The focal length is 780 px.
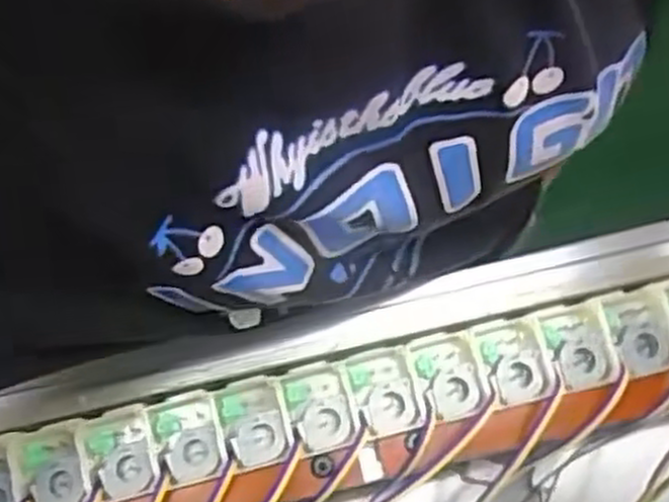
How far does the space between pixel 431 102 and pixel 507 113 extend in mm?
30

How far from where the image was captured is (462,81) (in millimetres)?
282

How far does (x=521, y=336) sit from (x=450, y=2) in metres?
0.219

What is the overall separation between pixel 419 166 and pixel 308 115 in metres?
0.056

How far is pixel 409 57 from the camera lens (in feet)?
0.881

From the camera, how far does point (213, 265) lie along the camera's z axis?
0.299 metres

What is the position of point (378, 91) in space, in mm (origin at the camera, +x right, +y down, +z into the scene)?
(15, -56, 275)

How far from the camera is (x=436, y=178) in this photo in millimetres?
318

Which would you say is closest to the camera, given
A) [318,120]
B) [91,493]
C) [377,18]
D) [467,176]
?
[377,18]

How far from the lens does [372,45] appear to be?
261 mm

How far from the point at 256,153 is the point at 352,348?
0.192 meters

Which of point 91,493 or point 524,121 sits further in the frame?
point 91,493

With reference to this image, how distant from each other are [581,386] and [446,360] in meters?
0.075

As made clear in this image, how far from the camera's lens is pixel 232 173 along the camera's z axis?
0.911 feet

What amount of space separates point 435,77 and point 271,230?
87 millimetres

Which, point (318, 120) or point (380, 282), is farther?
point (380, 282)

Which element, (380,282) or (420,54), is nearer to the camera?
(420,54)

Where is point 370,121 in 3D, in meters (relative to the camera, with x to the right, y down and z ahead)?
(0.013, -0.047, 0.286)

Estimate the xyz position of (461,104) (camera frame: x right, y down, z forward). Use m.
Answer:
(0.046, -0.054, 0.290)

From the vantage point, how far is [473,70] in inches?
10.95

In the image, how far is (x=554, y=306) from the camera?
0.453m

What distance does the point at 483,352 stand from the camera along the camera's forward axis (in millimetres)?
424

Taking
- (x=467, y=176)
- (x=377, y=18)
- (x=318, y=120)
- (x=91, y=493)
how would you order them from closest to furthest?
(x=377, y=18), (x=318, y=120), (x=467, y=176), (x=91, y=493)
